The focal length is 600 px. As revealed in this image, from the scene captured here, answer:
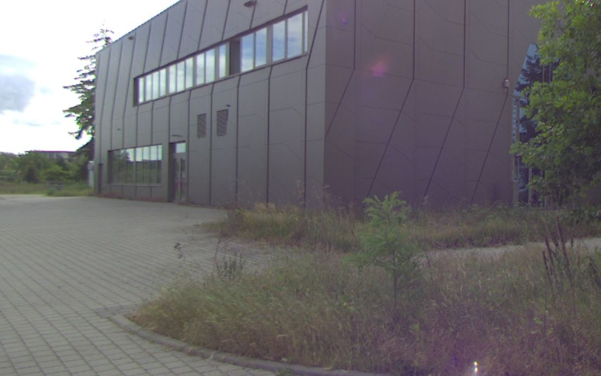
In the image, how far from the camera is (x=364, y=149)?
20.7 m

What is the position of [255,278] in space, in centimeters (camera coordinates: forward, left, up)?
(679, 49, -96)

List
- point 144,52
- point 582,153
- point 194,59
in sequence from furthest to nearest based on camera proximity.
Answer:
point 144,52 → point 194,59 → point 582,153

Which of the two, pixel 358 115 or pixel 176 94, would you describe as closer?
pixel 358 115

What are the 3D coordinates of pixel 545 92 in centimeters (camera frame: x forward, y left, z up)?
(889, -382, 144)

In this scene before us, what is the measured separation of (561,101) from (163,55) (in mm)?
28825

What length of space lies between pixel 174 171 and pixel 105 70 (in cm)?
1374

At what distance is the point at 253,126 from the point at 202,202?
606 centimetres

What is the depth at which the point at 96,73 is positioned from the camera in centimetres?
4517

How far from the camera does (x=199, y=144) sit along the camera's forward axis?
2884 cm

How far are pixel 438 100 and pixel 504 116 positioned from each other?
13.0 feet

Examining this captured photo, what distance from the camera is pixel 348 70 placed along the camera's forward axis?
66.7 feet

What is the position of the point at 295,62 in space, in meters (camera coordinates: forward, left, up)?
(21.45, 0.13, 4.27)

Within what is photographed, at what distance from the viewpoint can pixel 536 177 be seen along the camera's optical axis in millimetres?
8386

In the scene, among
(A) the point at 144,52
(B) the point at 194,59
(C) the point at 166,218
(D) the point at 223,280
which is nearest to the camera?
(D) the point at 223,280

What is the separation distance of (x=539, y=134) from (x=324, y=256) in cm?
502

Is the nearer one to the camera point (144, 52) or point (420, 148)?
point (420, 148)

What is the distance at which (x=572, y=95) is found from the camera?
693 cm

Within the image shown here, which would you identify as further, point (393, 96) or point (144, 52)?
point (144, 52)

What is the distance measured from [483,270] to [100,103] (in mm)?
40112

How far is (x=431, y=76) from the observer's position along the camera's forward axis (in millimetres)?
22388

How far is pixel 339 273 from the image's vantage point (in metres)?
6.37

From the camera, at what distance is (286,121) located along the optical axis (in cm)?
2194
